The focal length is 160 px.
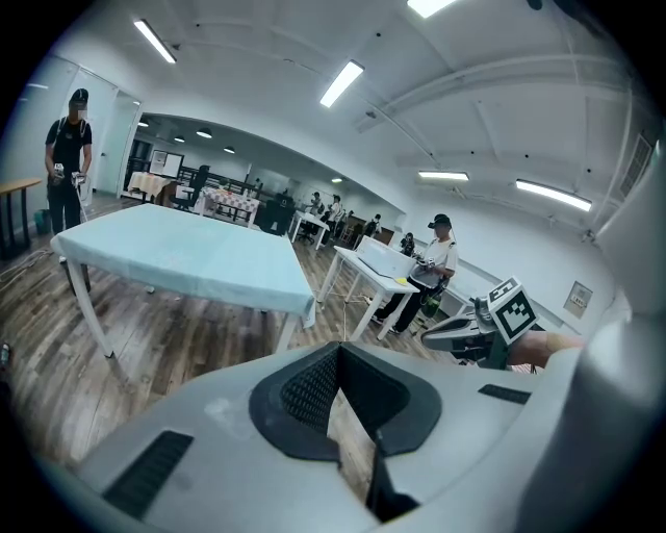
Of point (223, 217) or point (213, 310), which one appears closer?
point (213, 310)

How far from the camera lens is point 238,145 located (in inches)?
165.35

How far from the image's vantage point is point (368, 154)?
365.3 centimetres

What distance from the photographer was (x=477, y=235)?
3.027 m

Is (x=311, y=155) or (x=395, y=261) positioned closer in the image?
(x=395, y=261)

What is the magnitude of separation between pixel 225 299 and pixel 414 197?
5764 mm

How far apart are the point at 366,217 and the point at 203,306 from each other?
17.130ft

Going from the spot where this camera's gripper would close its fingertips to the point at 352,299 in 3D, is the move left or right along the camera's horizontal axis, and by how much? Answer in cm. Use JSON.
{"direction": "right", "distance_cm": 24.7}

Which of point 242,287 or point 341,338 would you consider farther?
point 341,338

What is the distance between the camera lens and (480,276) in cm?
285.0

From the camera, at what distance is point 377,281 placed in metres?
1.284

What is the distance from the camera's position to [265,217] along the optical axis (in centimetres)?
249.3

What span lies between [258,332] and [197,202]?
2381 mm

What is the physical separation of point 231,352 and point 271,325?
17.08 inches

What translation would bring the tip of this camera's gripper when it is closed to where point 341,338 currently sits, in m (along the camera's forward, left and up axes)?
(1.410, -0.052, -0.691)

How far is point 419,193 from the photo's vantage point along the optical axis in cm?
463.9

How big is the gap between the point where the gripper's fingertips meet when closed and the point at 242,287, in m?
0.511

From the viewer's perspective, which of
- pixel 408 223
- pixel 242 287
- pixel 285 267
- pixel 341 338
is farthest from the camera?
pixel 408 223

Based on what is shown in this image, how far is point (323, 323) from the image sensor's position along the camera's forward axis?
164.2 cm

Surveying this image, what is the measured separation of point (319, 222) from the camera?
379.9 cm

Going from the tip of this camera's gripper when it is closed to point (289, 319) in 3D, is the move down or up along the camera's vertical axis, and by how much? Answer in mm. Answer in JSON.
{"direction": "down", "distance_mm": 185}

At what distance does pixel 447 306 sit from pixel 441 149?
3.718 m

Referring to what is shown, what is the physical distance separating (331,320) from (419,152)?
4.302 m

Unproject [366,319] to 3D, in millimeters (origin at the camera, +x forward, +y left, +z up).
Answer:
(1352, -275, -475)

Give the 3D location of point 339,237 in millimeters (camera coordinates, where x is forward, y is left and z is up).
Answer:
(5349, -130, 966)

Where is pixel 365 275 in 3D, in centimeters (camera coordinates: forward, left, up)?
(139.2, -26.7, -8.5)

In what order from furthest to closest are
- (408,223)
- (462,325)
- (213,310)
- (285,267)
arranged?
(408,223)
(213,310)
(285,267)
(462,325)
